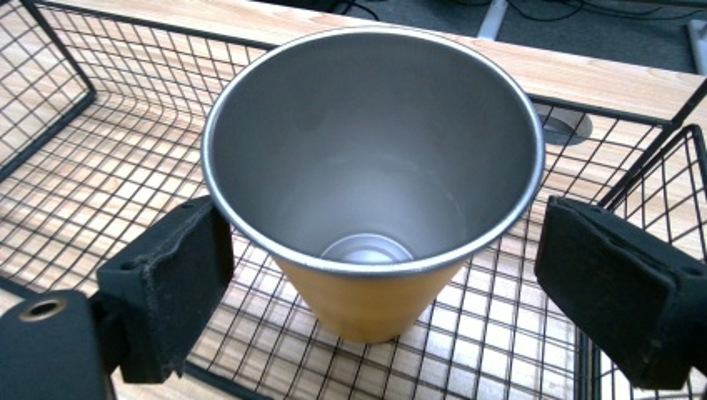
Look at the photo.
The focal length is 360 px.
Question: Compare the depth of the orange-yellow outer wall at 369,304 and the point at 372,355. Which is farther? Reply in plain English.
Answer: The point at 372,355, I'd say.

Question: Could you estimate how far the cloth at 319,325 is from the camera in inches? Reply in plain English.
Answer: I don't see any cloth in this image.

